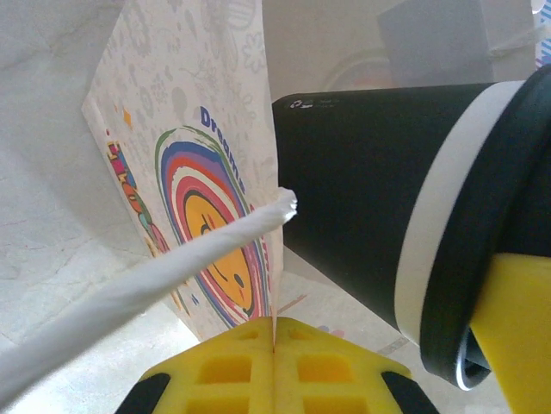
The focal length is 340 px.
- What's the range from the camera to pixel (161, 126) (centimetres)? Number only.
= 15.3
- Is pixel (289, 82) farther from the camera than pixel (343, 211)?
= Yes.
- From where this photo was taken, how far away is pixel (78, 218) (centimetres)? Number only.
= 28.1
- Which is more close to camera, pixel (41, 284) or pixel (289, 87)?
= pixel (41, 284)
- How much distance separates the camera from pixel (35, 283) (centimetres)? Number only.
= 26.7
